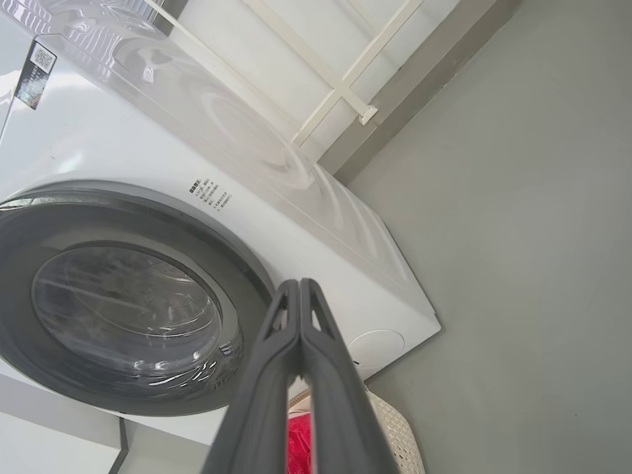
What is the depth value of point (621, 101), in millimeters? 579 mm
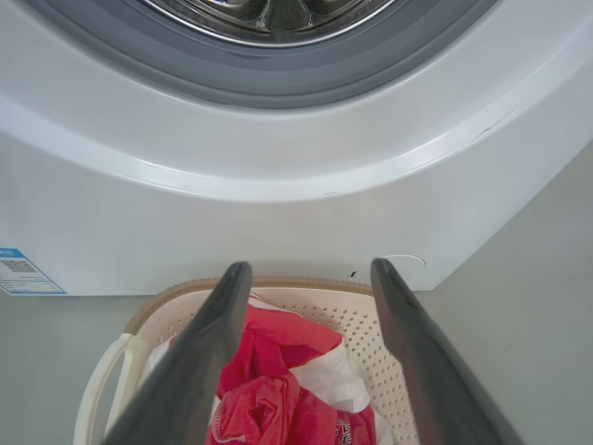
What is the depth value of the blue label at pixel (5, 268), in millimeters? 340 mm
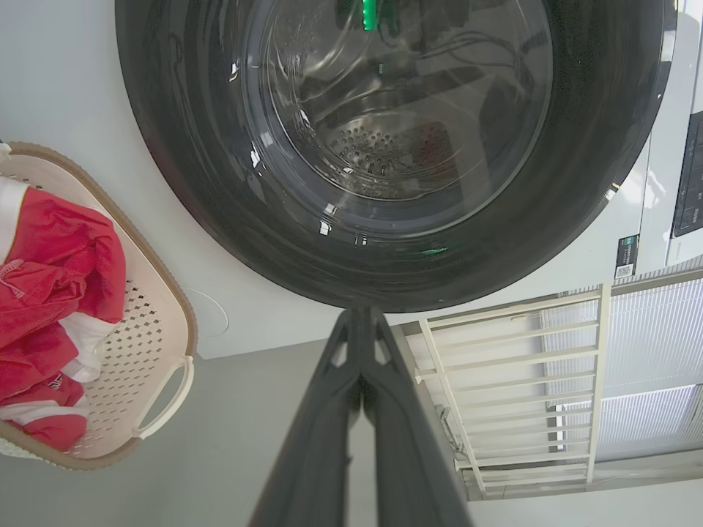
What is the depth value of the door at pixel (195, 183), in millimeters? 392 mm
